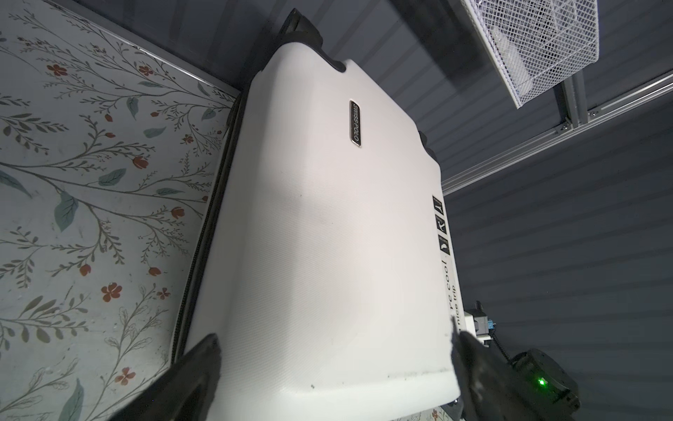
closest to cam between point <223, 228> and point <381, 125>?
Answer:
point <223, 228>
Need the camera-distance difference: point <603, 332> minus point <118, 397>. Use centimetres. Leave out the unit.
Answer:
32.9
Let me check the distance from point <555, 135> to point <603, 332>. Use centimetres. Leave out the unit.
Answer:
48.3
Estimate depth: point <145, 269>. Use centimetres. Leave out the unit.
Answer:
27.2
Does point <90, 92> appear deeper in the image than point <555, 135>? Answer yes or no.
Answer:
no
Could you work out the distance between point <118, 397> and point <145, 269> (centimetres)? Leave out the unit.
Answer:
11.4
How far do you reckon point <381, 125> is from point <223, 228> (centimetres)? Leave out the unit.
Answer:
21.3
